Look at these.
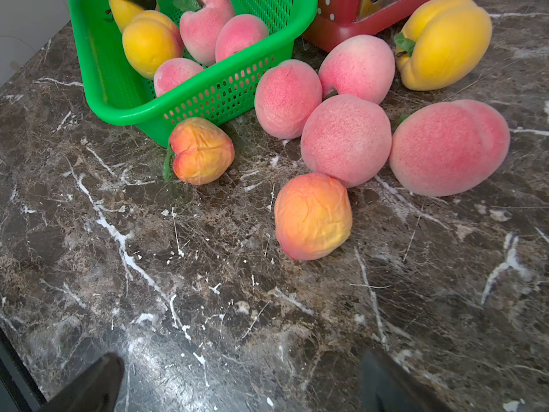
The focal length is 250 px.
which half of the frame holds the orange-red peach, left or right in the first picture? right
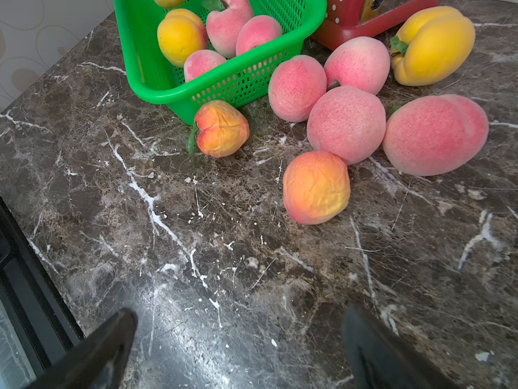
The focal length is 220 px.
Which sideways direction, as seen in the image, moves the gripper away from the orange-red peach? left
